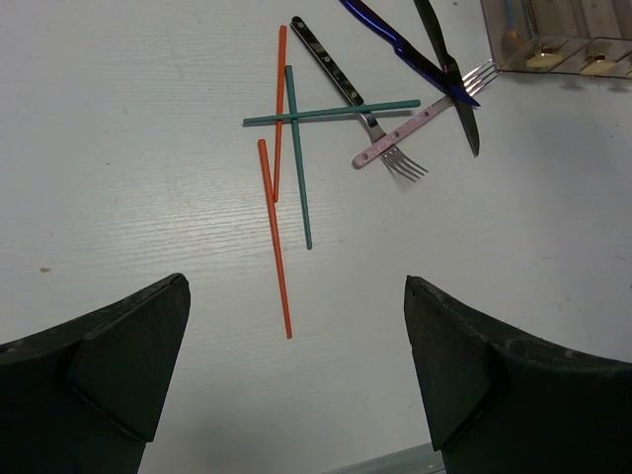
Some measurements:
How much further along its pointing direction must the tool tip go to reach the level of the orange chopstick located at (262,142)?
Answer: ~22.4 centimetres
The dark speckled handle located at (299,27) closer than 60 centimetres to the fingertips?
Answer: yes
Is 30 centimetres more than the distance from the fingertips to the dark knife located at (450,68)?
Answer: no
